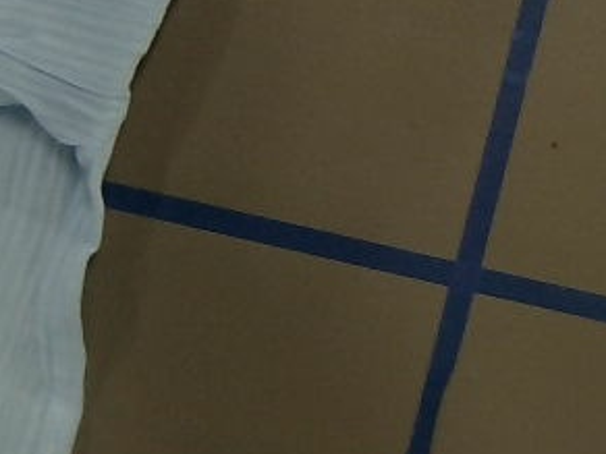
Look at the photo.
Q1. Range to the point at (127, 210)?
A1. About 37.0 cm.

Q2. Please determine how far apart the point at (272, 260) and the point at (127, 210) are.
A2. Estimated: 5.7 cm.

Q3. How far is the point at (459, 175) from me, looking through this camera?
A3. Around 36.0 cm.

